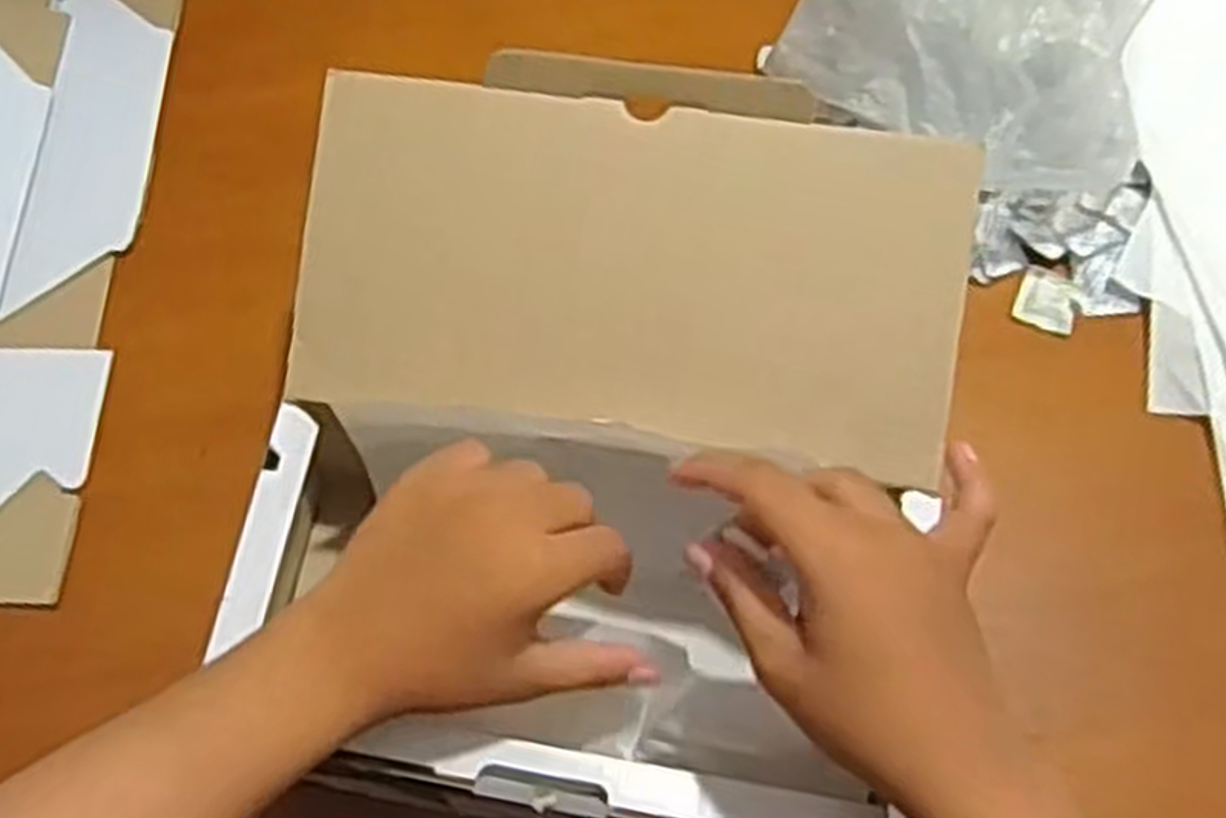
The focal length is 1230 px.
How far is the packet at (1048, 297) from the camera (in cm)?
65.5
